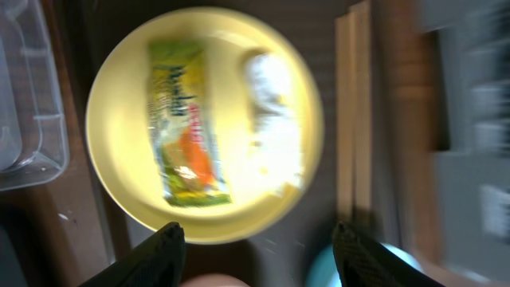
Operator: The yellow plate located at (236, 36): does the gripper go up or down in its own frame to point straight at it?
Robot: up
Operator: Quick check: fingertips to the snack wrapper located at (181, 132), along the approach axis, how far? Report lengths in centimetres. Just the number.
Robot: 11.5
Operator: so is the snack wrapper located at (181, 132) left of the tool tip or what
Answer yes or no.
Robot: yes
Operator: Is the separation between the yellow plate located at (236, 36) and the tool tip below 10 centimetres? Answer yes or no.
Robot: no
